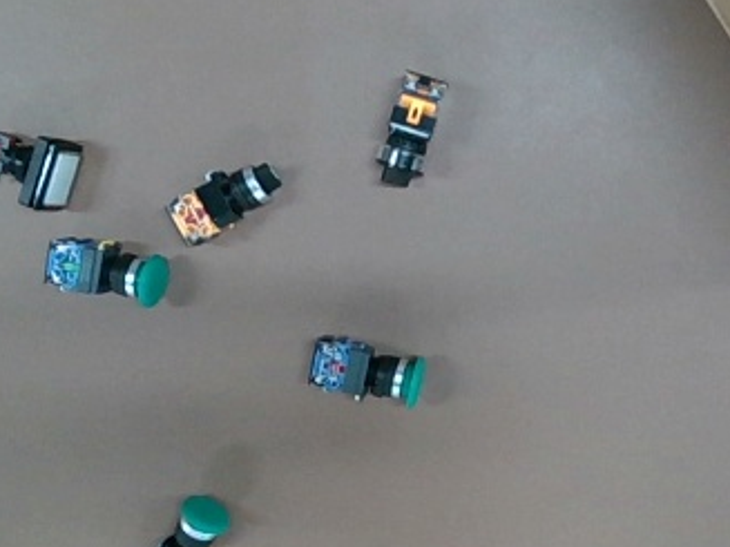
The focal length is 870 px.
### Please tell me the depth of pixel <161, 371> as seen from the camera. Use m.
Approx. 0.659 m

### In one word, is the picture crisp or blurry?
Blurry

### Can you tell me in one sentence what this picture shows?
Several push buttons and switch-like electrical parts, some with green mushroom-shaped caps, lie scattered on a plain grey-brown surface seen from above.

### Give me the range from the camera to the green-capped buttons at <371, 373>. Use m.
Approx. 0.614 m

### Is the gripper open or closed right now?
The gripper isn't visible in this photo, so I can't tell.

